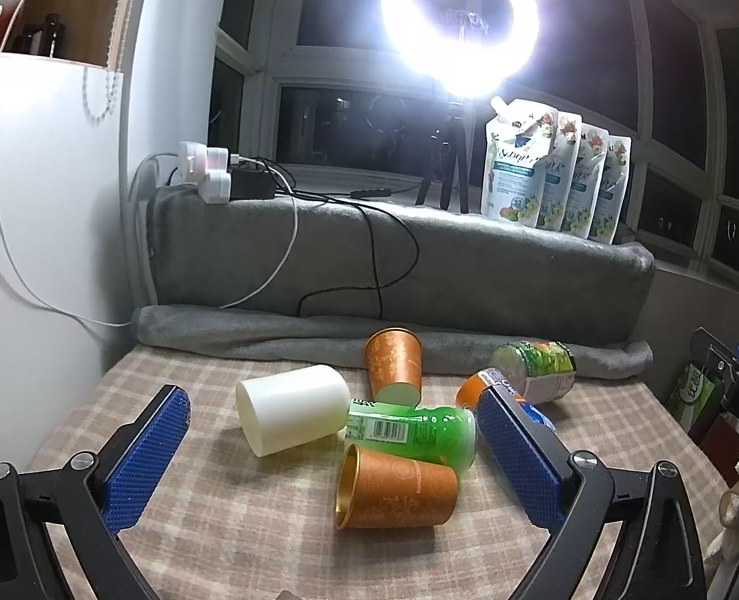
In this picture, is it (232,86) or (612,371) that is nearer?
(612,371)

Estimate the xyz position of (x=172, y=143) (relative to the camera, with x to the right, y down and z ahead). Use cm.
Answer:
(-34.5, -27.8, 49.0)

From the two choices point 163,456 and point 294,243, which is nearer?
point 163,456

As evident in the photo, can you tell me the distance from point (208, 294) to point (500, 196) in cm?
49.0

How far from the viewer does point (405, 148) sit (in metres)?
1.124

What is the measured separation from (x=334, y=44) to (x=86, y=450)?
1246 millimetres

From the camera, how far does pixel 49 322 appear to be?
26.9 cm

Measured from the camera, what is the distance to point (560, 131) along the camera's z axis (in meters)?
0.493

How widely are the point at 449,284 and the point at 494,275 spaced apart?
6.6 centimetres

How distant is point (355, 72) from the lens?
3.158 feet

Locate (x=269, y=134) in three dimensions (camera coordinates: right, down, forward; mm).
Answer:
(-331, -564, 1034)

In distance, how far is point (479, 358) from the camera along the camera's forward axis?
0.444 m

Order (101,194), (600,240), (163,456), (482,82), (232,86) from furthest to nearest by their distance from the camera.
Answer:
1. (232,86)
2. (600,240)
3. (482,82)
4. (101,194)
5. (163,456)

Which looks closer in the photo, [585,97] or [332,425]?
[332,425]

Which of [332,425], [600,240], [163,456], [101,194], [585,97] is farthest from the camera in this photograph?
[585,97]

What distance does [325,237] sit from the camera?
42.2cm

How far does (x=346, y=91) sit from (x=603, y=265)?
980mm

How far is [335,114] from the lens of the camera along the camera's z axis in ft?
3.487

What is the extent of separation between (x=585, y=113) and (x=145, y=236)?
149.2cm

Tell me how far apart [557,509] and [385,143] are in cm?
121.3

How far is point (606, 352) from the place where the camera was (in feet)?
1.503

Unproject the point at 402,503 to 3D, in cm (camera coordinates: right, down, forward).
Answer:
(2.7, 14.5, 21.4)

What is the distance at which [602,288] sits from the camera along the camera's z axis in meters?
0.463
